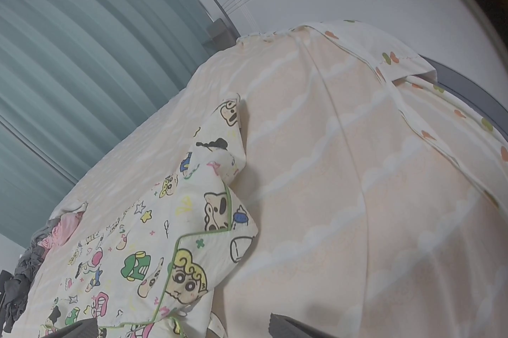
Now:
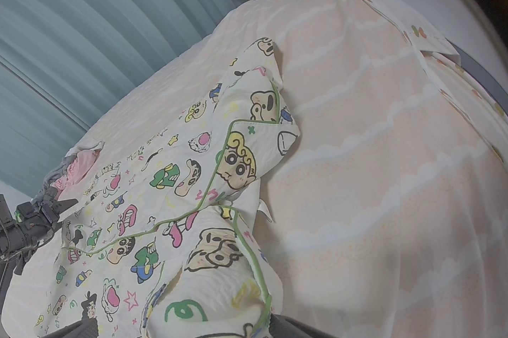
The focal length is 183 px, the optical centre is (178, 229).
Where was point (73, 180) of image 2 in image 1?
[58, 242]
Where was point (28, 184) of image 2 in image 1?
[20, 234]
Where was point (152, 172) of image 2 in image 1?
[123, 256]
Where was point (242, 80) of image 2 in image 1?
[192, 177]
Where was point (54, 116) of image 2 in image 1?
[43, 169]
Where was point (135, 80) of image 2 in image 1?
[118, 134]
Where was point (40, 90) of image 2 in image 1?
[29, 143]
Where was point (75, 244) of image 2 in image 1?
[53, 322]
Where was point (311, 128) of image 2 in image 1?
[270, 220]
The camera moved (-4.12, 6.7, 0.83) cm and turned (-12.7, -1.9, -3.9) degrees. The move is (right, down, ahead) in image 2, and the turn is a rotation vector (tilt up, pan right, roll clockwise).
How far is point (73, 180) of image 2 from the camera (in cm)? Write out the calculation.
In image 1: (58, 242)
Lens distortion: too large to triangulate
Depth by eye: about 63.3 cm
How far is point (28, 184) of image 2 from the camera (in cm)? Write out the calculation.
In image 1: (20, 234)
Lens distortion: too large to triangulate
Depth by eye: about 195.0 cm
